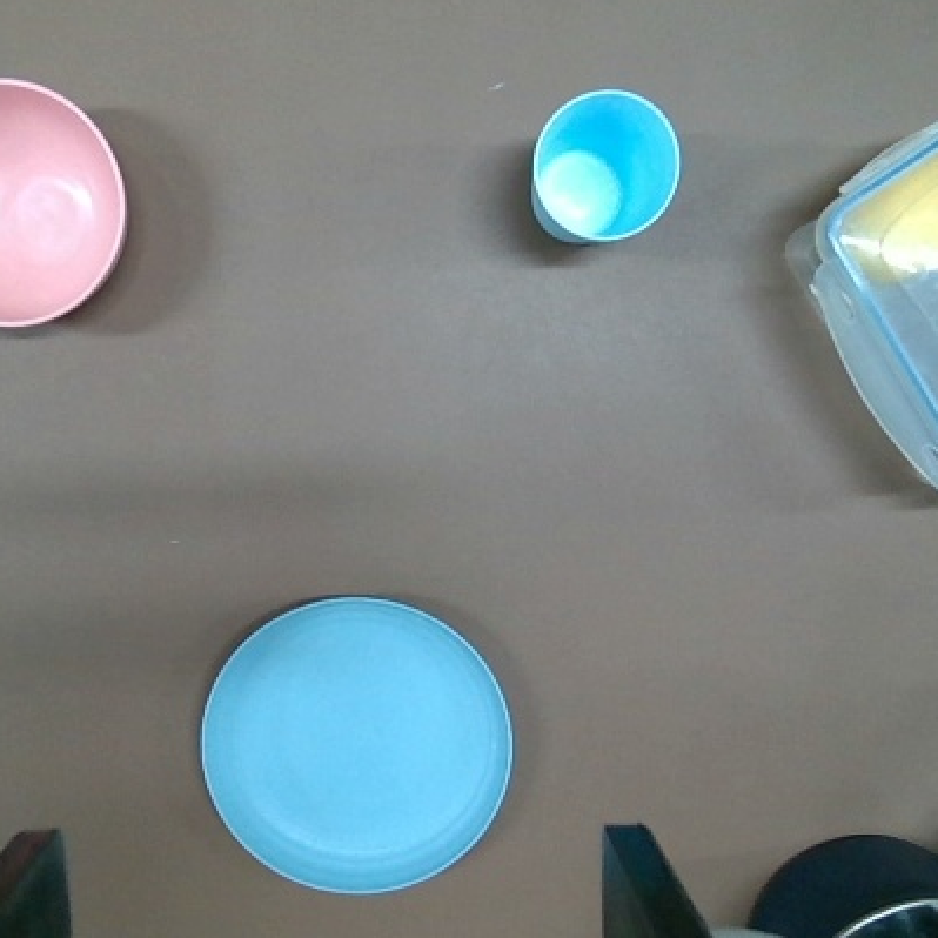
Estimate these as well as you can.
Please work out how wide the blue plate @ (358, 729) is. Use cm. 20 cm
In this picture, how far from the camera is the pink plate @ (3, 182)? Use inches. 21 in
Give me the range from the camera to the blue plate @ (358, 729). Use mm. 600 mm
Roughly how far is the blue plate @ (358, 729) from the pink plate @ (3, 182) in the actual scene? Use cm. 41 cm
